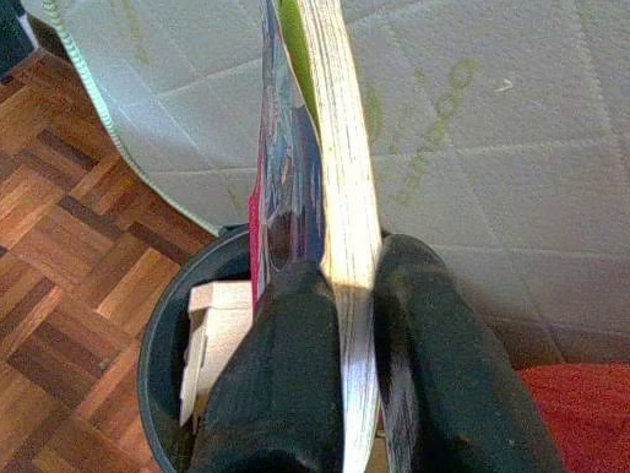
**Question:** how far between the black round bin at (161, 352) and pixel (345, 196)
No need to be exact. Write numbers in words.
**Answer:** Fifteen inches

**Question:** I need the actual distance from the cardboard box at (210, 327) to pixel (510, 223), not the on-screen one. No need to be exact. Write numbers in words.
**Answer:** Twelve inches

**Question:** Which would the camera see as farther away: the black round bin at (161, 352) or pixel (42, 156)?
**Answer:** Pixel (42, 156)

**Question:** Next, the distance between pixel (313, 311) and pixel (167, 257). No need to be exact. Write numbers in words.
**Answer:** Twenty-nine inches

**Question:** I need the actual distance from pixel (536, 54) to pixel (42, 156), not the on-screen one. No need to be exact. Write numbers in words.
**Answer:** Thirty-two inches

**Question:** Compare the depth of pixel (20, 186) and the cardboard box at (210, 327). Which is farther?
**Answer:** Pixel (20, 186)

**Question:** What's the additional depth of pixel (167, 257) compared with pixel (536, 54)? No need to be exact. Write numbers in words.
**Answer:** Twenty-one inches

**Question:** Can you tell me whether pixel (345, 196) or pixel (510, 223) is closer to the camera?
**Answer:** Pixel (345, 196)

